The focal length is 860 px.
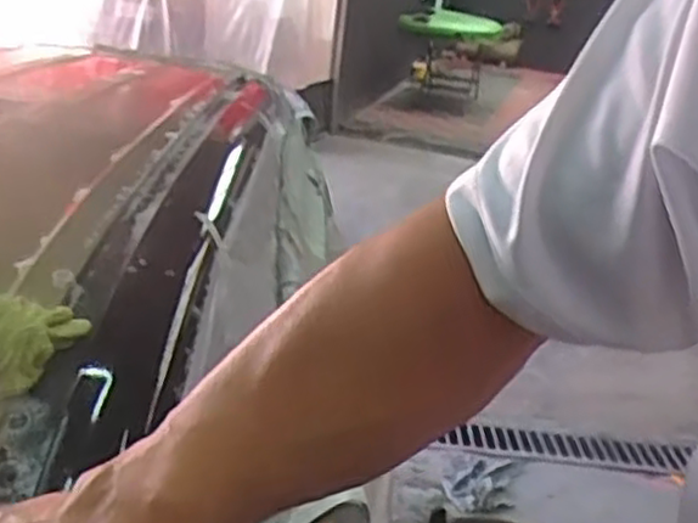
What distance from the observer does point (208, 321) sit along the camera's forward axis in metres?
0.74

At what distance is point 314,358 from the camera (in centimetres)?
34.7

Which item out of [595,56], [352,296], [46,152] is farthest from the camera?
[46,152]

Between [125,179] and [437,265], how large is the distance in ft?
2.12

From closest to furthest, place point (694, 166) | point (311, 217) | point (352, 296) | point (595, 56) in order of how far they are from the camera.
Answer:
point (694, 166), point (595, 56), point (352, 296), point (311, 217)

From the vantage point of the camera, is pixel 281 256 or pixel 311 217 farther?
pixel 311 217

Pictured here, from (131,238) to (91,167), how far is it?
34.7cm

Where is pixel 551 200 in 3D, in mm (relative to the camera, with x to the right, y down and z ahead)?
(73, -22, 317)

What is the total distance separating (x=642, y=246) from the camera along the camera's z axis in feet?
1.00

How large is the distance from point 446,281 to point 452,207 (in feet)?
0.10

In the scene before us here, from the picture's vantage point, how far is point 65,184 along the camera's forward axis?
3.691 ft

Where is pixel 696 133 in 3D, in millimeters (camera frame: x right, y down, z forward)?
(105, -39, 268)

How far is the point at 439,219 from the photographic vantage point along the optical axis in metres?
0.35

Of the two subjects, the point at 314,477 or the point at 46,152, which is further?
the point at 46,152

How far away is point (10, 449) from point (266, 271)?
0.51 meters

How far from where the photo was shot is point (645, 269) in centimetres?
31.0

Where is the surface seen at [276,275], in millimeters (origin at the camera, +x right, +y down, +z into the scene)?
(-87, 17, 1029)

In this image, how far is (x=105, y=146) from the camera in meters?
1.10

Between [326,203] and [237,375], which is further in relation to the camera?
[326,203]

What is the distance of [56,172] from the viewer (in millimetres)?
1097

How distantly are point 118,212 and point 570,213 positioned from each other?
63.3cm

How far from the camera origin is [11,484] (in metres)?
0.49
